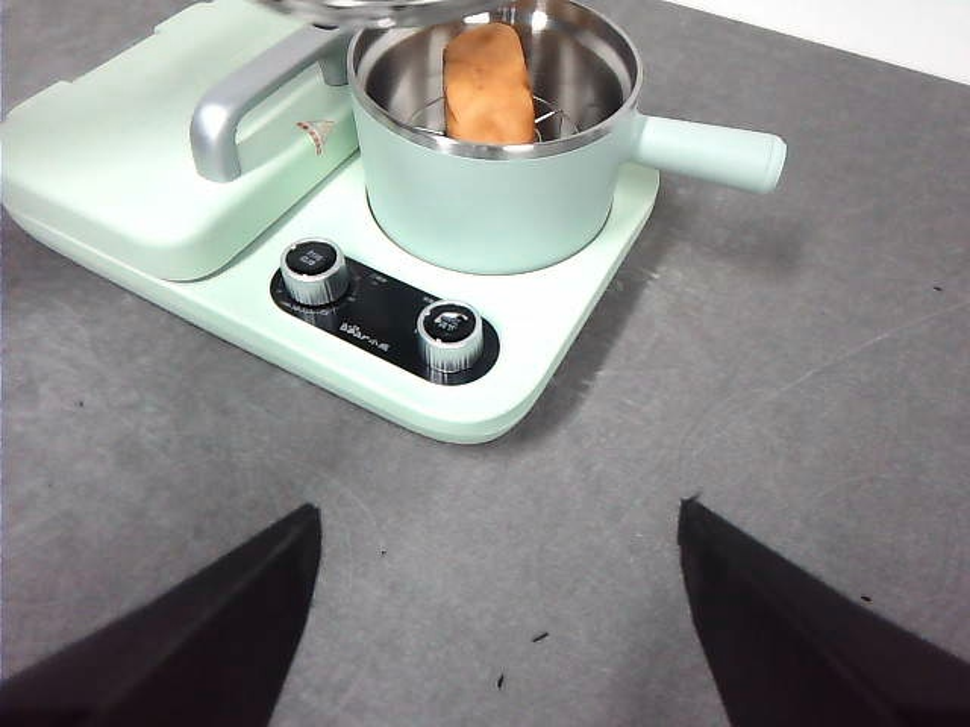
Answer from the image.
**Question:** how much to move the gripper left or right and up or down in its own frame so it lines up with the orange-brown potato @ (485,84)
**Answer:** The gripper should go 0.6 centimetres left and 7.8 centimetres up.

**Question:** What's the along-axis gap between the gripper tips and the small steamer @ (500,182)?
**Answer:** 24.0 centimetres more.

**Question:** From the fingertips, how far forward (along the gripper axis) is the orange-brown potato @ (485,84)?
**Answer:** 28.1 centimetres.

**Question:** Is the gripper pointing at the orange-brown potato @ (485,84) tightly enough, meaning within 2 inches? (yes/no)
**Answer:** No

